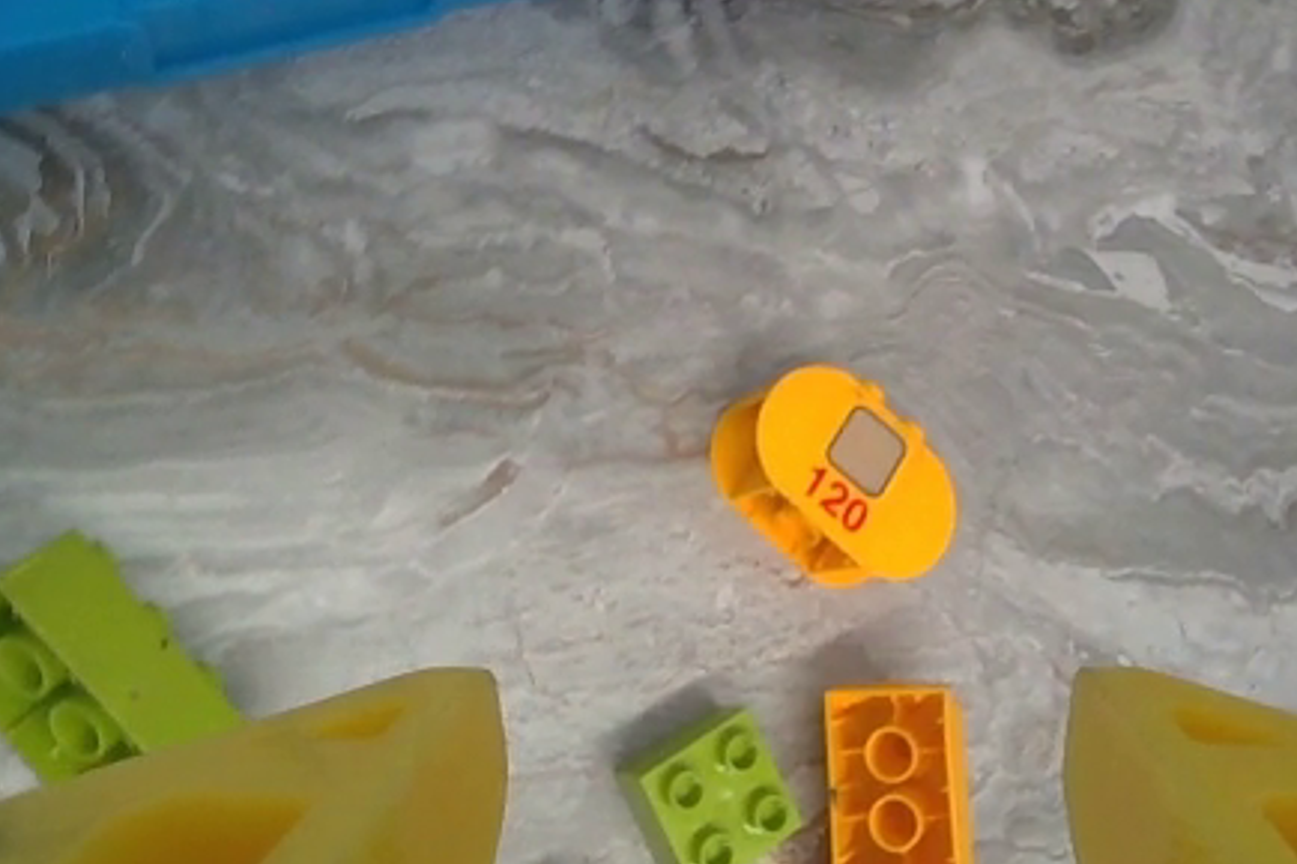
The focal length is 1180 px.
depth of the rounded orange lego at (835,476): 0.299 meters
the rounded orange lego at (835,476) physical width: 0.063 meters
